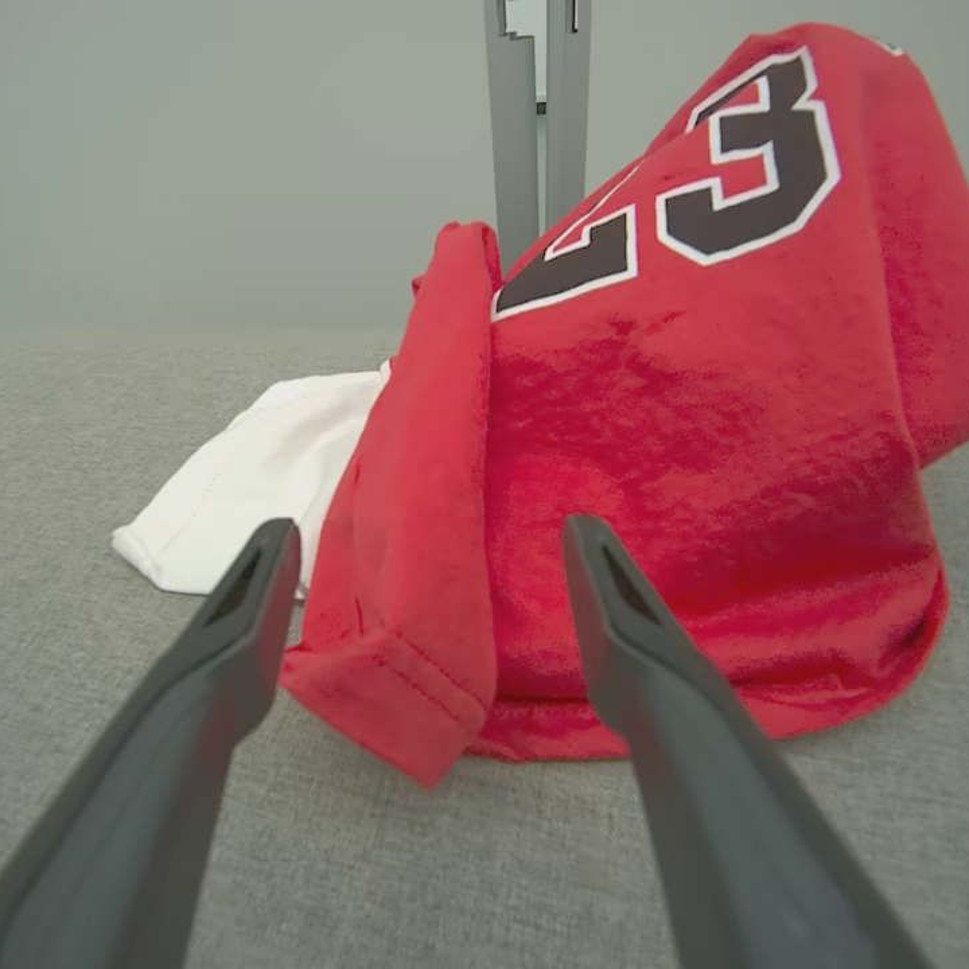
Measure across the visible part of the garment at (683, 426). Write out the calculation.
Physical size ≈ 14.7 cm
Endpoints: (414, 307), (933, 537)
Size in the image = √((933 − 414)² + (537 − 307)²) = 568 px
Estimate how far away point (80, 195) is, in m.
0.724
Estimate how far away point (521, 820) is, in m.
0.143
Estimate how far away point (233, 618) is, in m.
0.088
